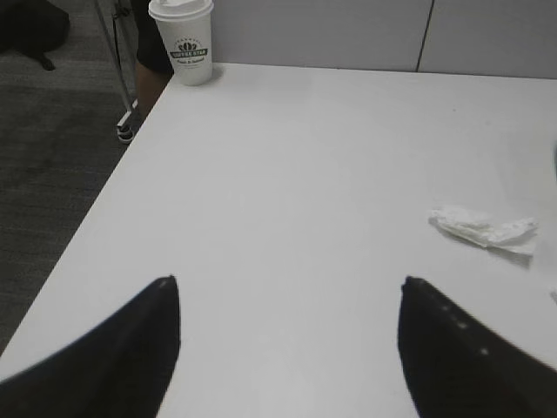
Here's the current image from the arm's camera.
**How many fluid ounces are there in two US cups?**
Two US cups hold 16 US fluid ounces.

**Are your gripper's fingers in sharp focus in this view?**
No, the dark fingers at the bottom edge look blurry.

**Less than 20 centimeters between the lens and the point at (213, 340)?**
no

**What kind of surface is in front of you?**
A plain white tabletop

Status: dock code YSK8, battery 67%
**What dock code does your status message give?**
The dock code is YSK8.

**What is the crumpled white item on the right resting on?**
On the white table

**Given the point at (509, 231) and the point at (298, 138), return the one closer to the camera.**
The point at (509, 231) is closer to the camera.

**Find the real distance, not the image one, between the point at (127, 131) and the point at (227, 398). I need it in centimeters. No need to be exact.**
My estimate is 138 centimeters.

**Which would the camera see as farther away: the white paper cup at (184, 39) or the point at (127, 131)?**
The point at (127, 131), it's more distant.

